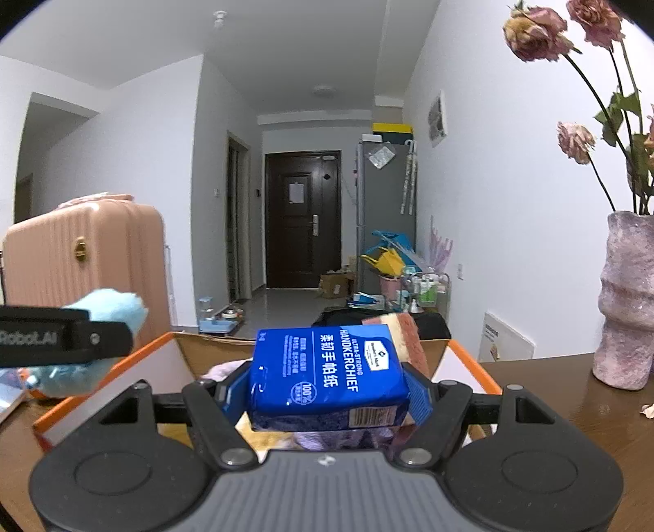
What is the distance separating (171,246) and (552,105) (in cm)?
278.3

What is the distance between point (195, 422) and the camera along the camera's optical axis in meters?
0.069

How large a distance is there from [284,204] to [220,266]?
179.5 cm

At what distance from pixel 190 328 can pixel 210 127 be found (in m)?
1.968

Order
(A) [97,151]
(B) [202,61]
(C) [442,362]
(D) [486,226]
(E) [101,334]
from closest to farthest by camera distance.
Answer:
(E) [101,334] < (C) [442,362] < (D) [486,226] < (B) [202,61] < (A) [97,151]

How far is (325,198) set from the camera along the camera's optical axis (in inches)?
174.62

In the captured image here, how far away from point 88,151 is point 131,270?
11.191 feet

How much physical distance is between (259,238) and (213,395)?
4509mm

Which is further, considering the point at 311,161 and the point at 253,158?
the point at 311,161

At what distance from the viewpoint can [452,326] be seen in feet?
5.664

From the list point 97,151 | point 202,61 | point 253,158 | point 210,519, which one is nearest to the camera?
point 210,519

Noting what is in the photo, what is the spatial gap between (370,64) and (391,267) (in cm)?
216.9

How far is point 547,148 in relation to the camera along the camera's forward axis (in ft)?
2.239

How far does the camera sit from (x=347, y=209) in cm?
445.9

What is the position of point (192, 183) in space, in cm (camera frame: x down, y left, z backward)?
(-97.9, 118.5, -235.2)

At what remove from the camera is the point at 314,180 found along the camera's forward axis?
4.387 meters

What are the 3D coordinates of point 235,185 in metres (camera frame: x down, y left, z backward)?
(-1.390, 1.172, -3.542)

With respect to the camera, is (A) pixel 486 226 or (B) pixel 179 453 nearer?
(B) pixel 179 453

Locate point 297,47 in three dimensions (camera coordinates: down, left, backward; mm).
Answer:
(-2321, 284, -2136)

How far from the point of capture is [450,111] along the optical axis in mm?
1518

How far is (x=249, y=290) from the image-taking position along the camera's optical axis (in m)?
3.894

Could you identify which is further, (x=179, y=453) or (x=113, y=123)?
(x=113, y=123)

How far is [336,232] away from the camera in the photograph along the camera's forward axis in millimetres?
4538
